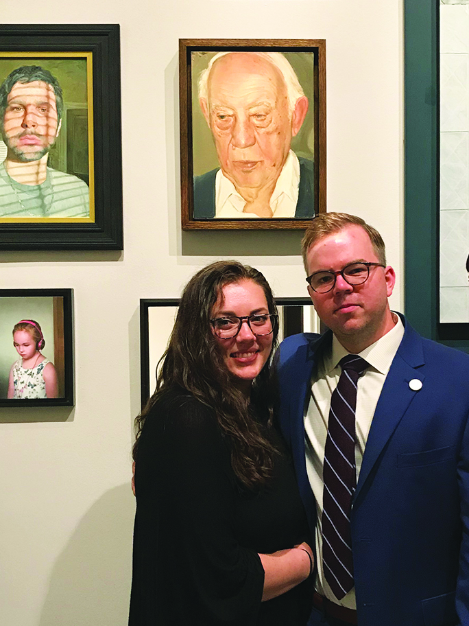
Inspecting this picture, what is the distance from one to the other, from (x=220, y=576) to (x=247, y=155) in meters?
1.01

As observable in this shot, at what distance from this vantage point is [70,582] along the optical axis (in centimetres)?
193

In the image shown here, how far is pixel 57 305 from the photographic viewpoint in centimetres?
192

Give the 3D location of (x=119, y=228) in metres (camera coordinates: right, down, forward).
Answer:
(-0.28, -0.21, 1.91)

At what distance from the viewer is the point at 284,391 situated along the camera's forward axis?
159 centimetres

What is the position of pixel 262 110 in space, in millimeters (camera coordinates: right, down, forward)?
(71, -494, 1893)

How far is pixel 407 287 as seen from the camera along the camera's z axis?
1899 millimetres

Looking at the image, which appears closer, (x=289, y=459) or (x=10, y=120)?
(x=289, y=459)

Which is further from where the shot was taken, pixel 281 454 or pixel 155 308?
pixel 155 308

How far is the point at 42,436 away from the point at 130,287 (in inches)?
17.2

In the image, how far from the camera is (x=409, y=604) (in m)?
1.39

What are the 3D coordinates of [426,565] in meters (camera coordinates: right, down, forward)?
(0.36, 0.47, 1.39)

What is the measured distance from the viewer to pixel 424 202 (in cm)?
190

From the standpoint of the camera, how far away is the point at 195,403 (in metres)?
1.41

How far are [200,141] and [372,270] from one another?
67 centimetres

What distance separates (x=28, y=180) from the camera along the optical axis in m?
1.93

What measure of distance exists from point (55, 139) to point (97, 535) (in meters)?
1.00

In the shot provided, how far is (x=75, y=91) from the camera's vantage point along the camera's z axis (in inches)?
75.7

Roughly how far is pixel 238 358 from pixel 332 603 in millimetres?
518

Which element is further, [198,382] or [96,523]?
[96,523]

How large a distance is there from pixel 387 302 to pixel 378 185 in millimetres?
546
